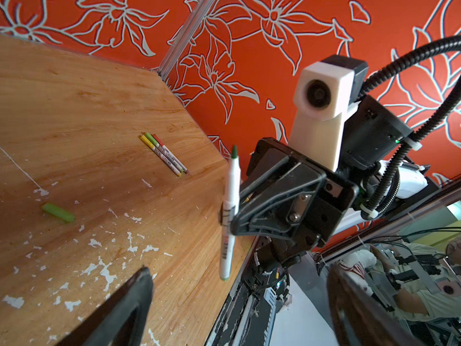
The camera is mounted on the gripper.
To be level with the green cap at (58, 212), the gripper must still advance 175 mm.
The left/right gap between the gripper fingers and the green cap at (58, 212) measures 265 mm to the left.
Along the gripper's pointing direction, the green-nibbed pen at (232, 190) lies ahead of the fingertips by 44 mm.
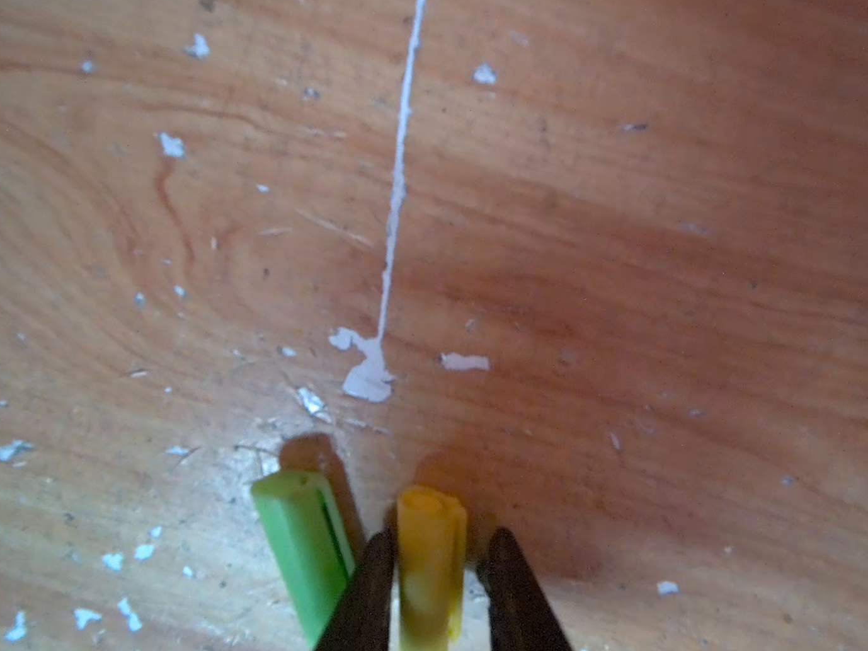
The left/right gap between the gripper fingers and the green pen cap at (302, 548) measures 28 mm to the left.
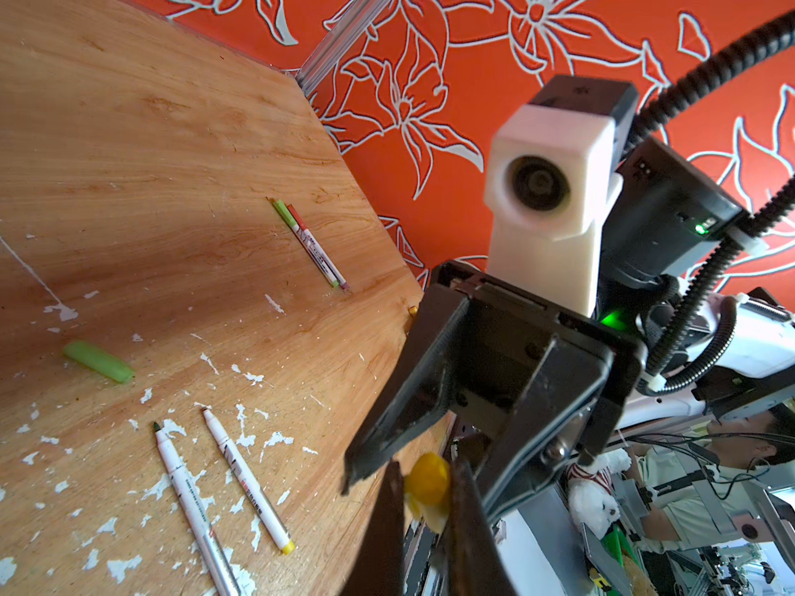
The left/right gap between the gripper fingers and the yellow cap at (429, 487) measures 3 mm to the right.
